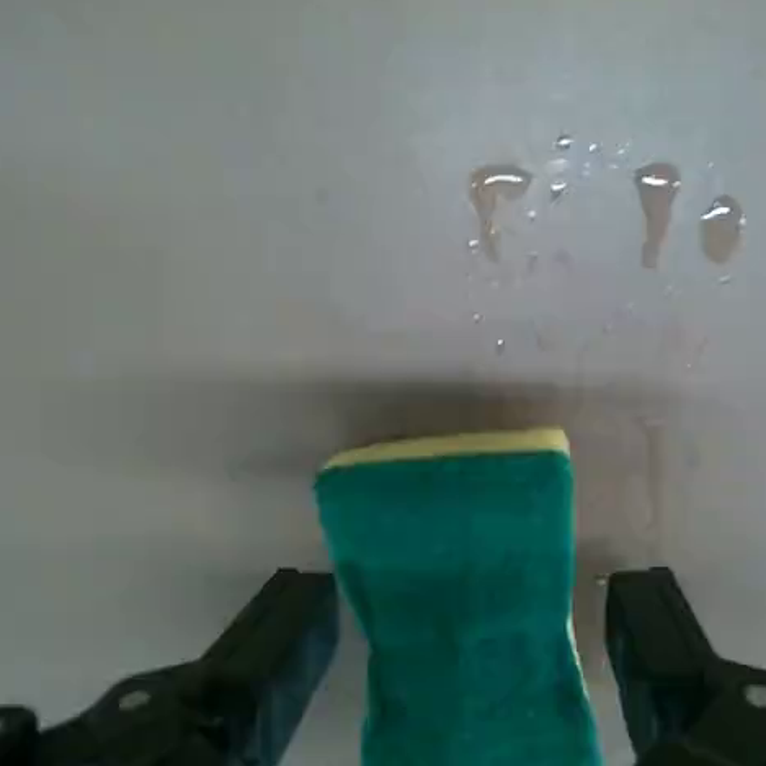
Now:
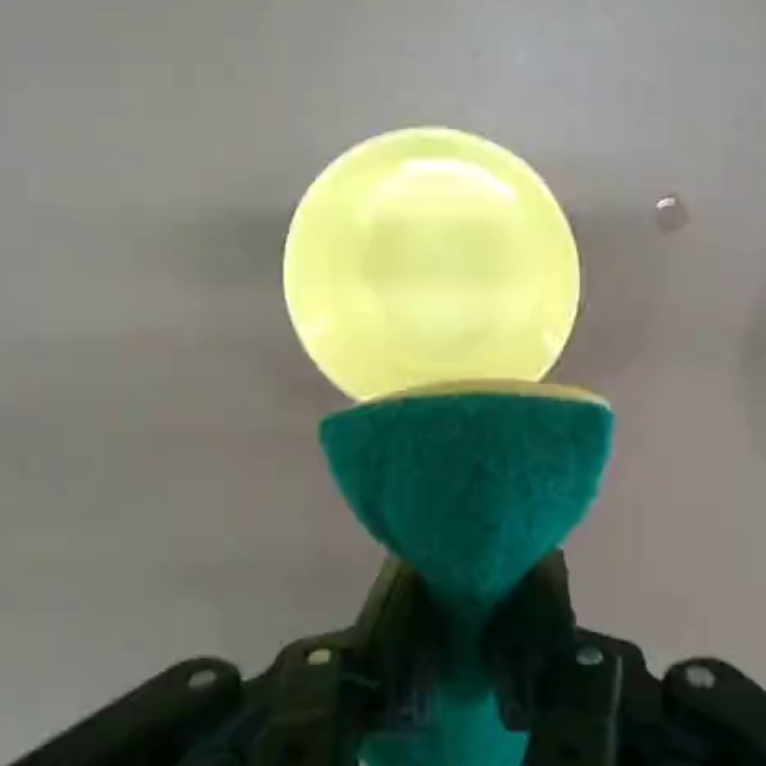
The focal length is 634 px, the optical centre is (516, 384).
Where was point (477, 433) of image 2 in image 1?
moved
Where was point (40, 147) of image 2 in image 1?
out of view
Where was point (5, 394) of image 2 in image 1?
out of view
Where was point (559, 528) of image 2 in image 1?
moved
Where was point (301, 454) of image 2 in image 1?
[315, 66]
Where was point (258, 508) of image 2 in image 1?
[220, 176]
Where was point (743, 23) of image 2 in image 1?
out of view
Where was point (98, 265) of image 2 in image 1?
out of view
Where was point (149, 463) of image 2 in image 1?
[29, 55]
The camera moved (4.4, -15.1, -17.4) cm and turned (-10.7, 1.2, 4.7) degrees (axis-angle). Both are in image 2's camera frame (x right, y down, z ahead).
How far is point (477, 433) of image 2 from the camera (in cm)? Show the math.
Match in image 1: it moved, so can't triangulate
Depth ≈ 12.1 cm
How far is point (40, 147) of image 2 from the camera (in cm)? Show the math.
Match in image 1: out of view, so can't triangulate
Depth ≈ 27.4 cm
